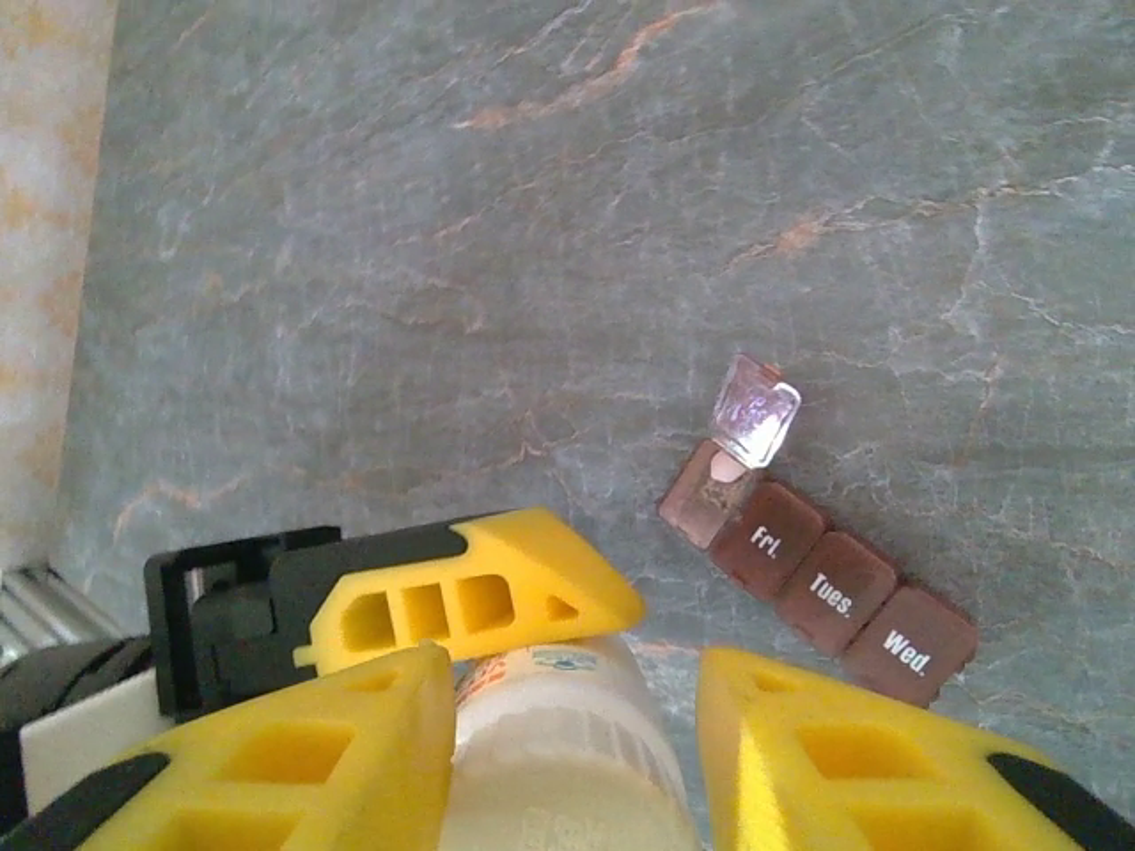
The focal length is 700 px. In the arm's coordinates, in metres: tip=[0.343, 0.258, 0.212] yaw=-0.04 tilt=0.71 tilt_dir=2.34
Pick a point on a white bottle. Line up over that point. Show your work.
White bottle: pixel (564, 763)
Going straight down, the gripper lands at: (836, 527)
Offset right in the picture: about 0.001 m
Offset up in the picture: about -0.008 m
Picture right, in the arm's axes = (cos(yaw), sin(yaw)) = (cos(-0.04), sin(-0.04)) = (0.999, -0.040)
Picture up, in the arm's axes = (-sin(yaw), cos(yaw)) = (0.040, 0.999)
Move = offset right * picture right + offset up * picture up = 0.001 * (0.999, -0.040) + (-0.008) * (0.040, 0.999) = (0.001, -0.008) m
Goal = tip + move = (0.343, 0.258) + (0.001, -0.008) = (0.344, 0.250) m
Distance to move = sqrt(0.001^2 + (-0.008)^2) = 0.008 m
Lined up before the move (within 0.02 m)? 0.008 < 0.02, so yes
